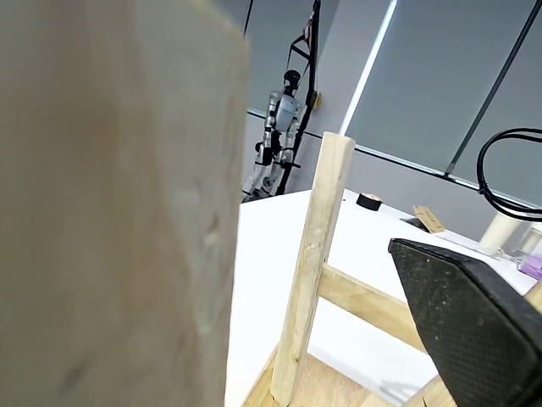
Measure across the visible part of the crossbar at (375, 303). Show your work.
Actual size ≈ 2.6 cm
Edge pixels: (366, 321), (382, 291)
Size in the image = sqrt((382 - 366)^2 + (321 - 291)^2) = 34 px
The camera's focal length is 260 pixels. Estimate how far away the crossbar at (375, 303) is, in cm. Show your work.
Distance = focal length * actual size / size in the image = 260 * 2.6 / 34 = 19.9 cm
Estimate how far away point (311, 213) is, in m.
0.179
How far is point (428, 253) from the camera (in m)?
0.075
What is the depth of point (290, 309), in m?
0.199
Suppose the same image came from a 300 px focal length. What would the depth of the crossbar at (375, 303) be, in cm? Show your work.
Distance = focal length * actual size / size in the image = 300 * 2.6 / 34 = 22.9 cm
